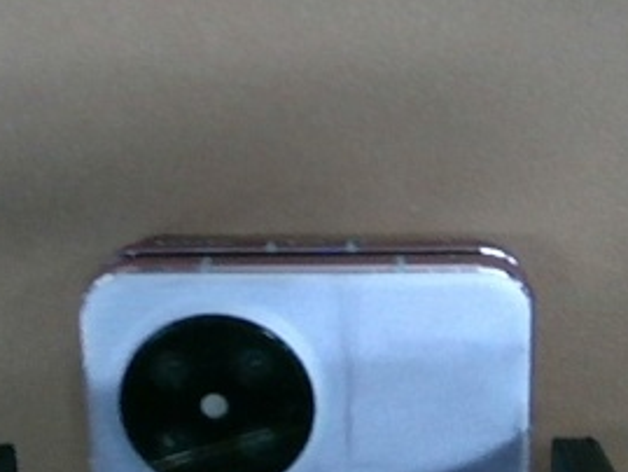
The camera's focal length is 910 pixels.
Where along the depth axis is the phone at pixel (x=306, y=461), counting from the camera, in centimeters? approximately 14.7cm
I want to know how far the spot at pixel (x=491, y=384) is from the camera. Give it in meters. approximately 0.142m
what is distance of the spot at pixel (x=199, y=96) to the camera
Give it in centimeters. approximately 14.8cm
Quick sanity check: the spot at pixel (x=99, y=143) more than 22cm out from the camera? no
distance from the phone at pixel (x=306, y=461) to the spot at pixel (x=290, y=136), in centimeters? approximately 5.2cm
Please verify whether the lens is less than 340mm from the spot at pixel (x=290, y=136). yes
